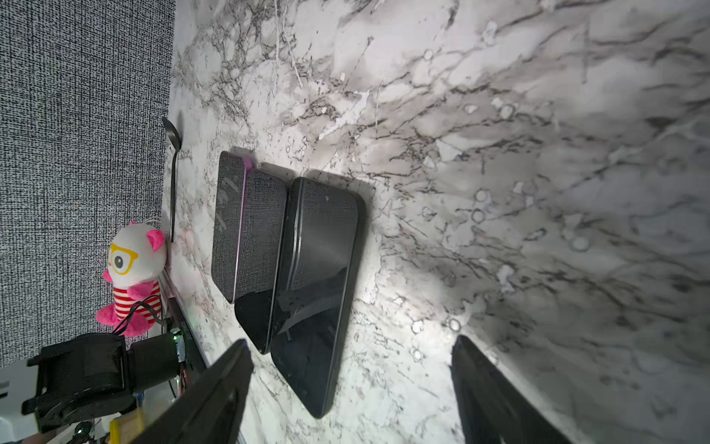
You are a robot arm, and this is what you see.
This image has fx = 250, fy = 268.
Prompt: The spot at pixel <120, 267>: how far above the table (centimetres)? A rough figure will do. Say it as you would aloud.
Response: seven centimetres

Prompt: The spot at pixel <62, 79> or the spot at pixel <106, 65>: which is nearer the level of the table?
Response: the spot at pixel <106, 65>

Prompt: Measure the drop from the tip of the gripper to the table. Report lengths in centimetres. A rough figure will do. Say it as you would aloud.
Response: five centimetres

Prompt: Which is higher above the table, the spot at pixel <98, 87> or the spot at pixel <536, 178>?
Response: the spot at pixel <98, 87>

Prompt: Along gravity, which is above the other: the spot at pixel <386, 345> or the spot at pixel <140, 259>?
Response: the spot at pixel <140, 259>

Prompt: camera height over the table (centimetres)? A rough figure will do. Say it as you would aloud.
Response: twelve centimetres

